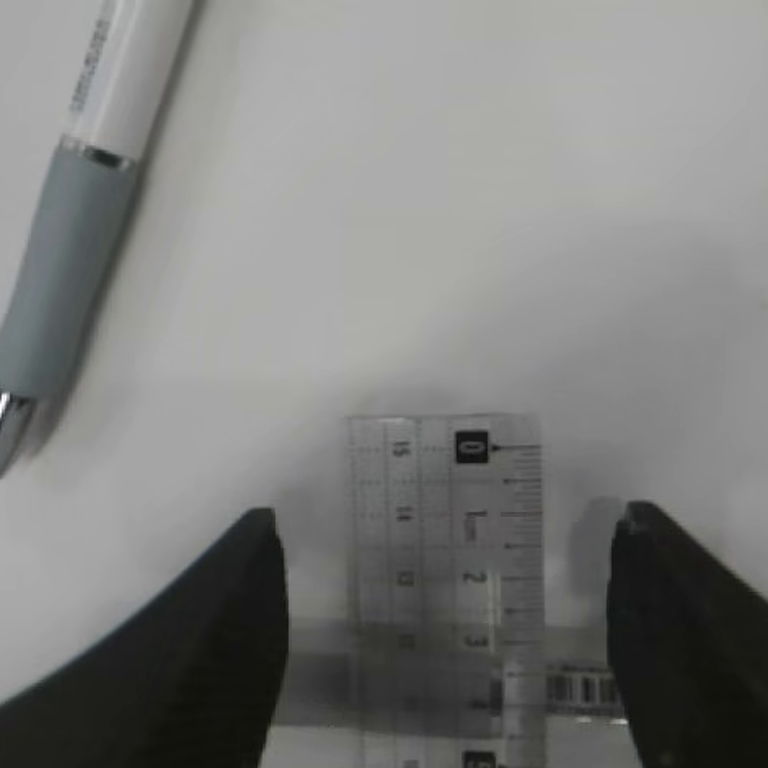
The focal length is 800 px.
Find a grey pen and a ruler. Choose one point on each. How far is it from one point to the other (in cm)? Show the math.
Grey pen: pixel (83, 211), depth ≈ 12.1 cm
Ruler: pixel (445, 489), depth ≈ 12.3 cm
Offset across the image ≈ 6.9 cm
Depth offset = 12.3 - 12.1 = 0.2 cm
Straight-line distance = √(offset across the image² + depth offset²) = √(6.9² + 0.2²) = 6.9 cm
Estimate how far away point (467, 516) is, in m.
0.123
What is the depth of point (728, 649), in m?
0.079
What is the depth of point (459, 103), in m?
0.125
